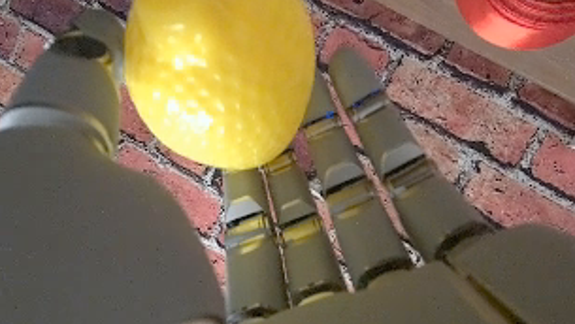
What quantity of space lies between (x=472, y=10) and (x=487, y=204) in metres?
0.348

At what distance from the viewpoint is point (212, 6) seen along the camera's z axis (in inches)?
4.32

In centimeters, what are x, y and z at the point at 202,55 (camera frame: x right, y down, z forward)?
(-2.3, -2.5, 11.0)

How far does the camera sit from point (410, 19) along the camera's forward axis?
576 mm

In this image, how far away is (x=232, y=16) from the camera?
0.112 meters

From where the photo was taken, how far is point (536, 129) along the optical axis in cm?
55.1

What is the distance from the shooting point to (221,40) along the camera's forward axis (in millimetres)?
110

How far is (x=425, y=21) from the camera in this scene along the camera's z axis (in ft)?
1.820

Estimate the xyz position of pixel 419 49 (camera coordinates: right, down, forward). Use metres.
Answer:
(0.169, -0.132, 0.571)

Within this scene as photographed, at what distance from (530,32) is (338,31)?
36.2 centimetres

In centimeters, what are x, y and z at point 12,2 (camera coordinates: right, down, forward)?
(-45.7, -24.1, 68.1)

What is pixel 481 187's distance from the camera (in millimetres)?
550

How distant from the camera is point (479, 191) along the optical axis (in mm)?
550

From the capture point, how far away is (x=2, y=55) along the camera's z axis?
68.2 centimetres
